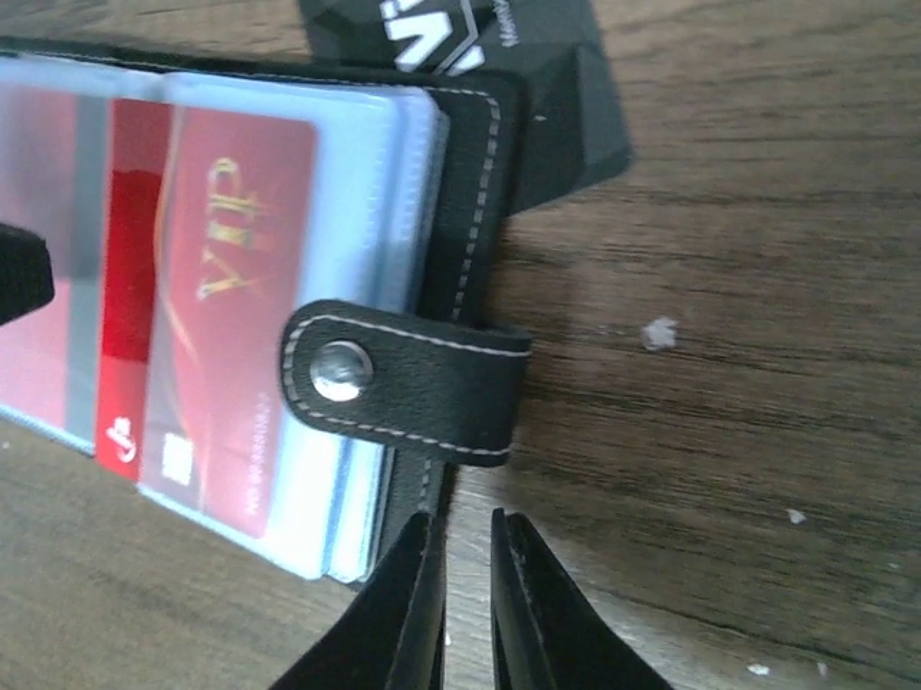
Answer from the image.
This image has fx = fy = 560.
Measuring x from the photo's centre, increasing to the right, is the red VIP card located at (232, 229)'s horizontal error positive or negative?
negative

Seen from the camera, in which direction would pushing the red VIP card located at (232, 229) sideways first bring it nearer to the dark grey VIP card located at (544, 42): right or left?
right

